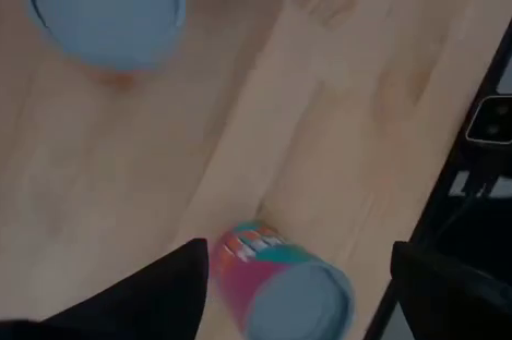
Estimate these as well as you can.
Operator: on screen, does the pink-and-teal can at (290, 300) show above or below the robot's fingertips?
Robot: Below.
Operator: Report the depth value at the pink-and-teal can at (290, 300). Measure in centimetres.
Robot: 18.5 cm.
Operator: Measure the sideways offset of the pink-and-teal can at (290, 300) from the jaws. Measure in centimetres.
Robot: 0.2 cm left.
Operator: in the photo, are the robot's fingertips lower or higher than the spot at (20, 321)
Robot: Higher.
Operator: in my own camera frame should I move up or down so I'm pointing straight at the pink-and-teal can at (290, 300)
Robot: Down.
